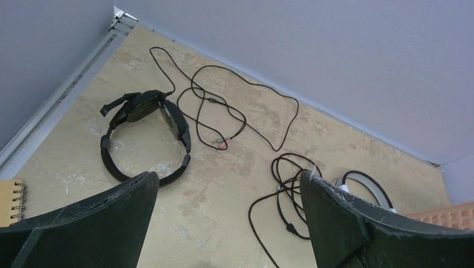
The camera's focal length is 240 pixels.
How far is the headphones seen at (142, 103) from where the picture was taken?
=> ~44.8 cm
Would the gripper still be short of the tan notebook seen at (14, 192) after advancing 5 cm in the direction it points? Answer yes or no.
=> Yes
Relative to my fingertips, how far to the side is the headphones seen at (142, 103)?
=> 17.6 cm to the left
What lateral offset do the fingertips have to make up to be aligned with the tan notebook seen at (14, 192)?
=> 33.7 cm to the left
